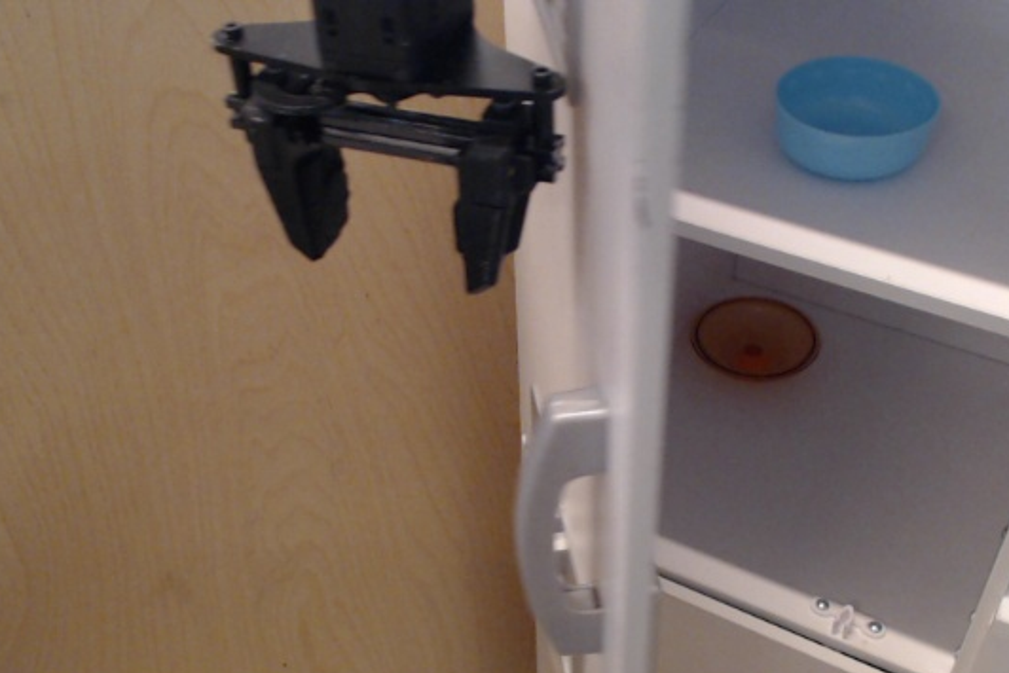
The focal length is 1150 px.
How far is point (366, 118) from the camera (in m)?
0.330
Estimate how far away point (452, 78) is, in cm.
30.9
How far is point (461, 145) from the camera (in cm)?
32.3
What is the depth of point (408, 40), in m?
0.300
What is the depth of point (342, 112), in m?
0.333
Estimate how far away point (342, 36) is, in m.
0.304
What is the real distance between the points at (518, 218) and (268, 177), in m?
0.076
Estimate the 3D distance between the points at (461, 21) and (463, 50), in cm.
1.4
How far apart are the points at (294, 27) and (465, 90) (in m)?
0.063
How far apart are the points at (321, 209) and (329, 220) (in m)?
0.007
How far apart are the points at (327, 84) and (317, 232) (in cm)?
4.5
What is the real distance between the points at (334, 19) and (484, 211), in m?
0.063
